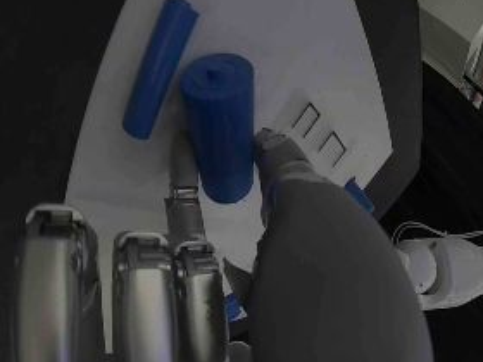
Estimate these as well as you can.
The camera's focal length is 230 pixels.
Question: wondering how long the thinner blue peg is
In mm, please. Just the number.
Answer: 49

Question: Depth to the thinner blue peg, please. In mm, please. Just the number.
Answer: 82

